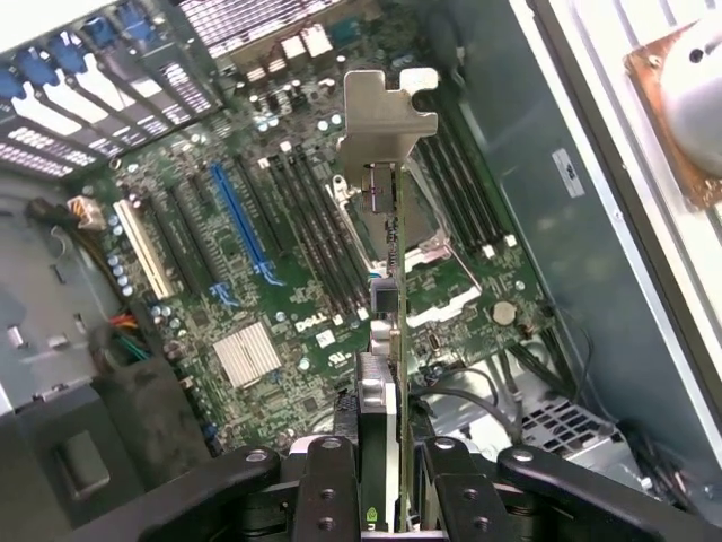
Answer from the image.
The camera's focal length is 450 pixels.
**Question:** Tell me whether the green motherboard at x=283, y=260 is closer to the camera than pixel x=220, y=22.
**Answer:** no

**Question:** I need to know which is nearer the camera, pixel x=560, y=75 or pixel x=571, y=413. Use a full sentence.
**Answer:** When pixel x=560, y=75 and pixel x=571, y=413 are compared by distance to the camera, the closer is pixel x=560, y=75.

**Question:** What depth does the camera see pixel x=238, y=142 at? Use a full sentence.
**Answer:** From the viewpoint of this photo, pixel x=238, y=142 is 14.7 inches away.

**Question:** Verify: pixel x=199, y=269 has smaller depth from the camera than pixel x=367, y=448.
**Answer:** no

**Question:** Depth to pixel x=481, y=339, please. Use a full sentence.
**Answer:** The distance between the lens and pixel x=481, y=339 is 15.0 inches.

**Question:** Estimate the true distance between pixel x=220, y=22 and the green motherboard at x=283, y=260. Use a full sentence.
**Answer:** The distance of pixel x=220, y=22 from the green motherboard at x=283, y=260 is about 7.0 inches.

